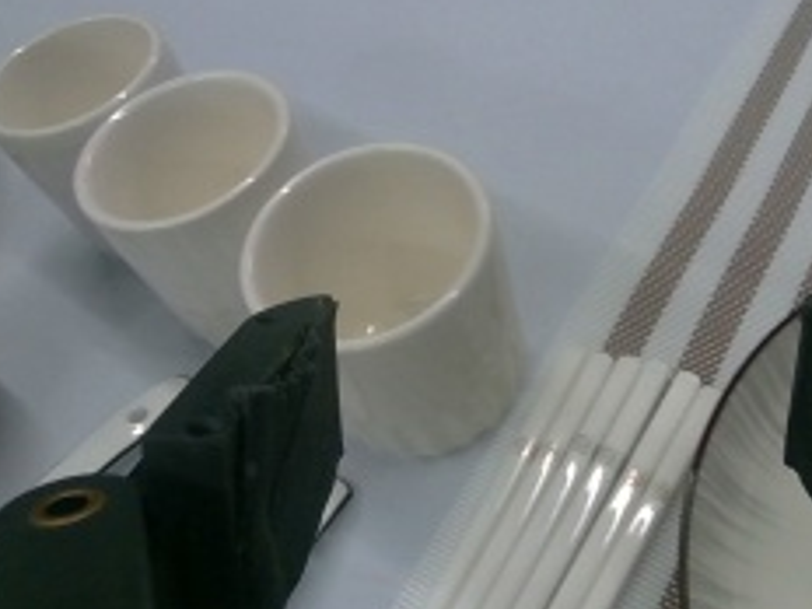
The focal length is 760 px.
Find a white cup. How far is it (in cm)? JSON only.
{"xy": [376, 232], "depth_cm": 21.7}
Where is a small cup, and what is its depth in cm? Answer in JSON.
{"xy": [103, 57], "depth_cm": 27.1}
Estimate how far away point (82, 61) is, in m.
0.271
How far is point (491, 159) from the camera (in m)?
0.289
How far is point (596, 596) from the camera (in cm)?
18.8
